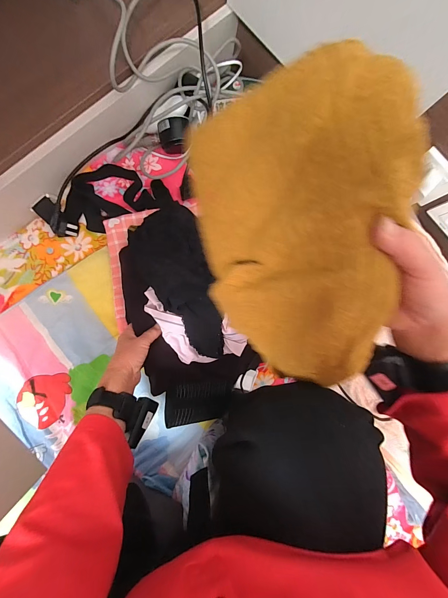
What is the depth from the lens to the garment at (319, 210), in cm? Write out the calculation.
Opposite edges: (332, 41), (330, 387)
Actual size across the line of sight ≈ 30.4 cm
Apparent size = √((332 - 330)² + (387 - 41)²) = 346 px
Focal length ≈ 260 px
Depth = focal length · actual size / apparent size = 260 · 30.4 / 346 = 22.8 cm
